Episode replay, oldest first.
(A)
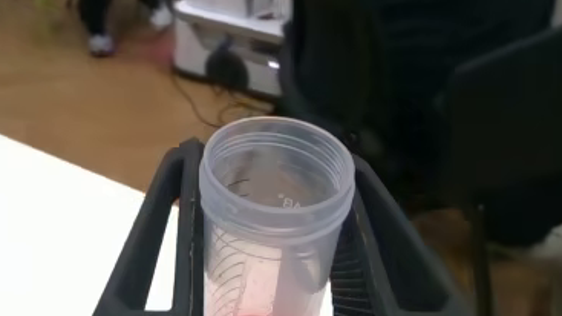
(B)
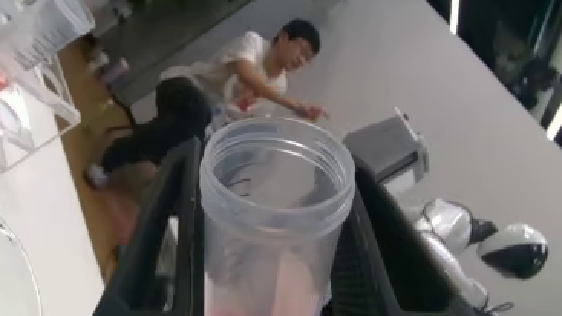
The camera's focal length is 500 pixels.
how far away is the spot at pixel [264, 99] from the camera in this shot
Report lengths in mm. Depth: 2470 millimeters.
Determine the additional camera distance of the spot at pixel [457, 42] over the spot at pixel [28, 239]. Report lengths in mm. The spot at pixel [457, 42] sits 3158 millimeters further back.
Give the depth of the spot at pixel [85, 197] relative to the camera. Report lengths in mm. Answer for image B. 2067 millimeters, roughly.
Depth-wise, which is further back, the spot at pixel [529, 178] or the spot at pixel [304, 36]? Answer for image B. It would be the spot at pixel [529, 178].
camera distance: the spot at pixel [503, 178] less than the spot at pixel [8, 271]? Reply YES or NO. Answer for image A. NO
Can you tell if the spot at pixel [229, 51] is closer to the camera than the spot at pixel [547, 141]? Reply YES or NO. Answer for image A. NO
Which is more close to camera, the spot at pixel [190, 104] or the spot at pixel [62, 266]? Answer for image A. That's the spot at pixel [62, 266].
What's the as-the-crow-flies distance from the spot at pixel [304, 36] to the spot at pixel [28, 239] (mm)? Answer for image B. Close to 2184 millimeters.
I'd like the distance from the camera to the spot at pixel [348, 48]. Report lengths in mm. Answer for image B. About 3586 millimeters from the camera.
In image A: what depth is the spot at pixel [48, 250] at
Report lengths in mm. 346 millimeters from the camera.
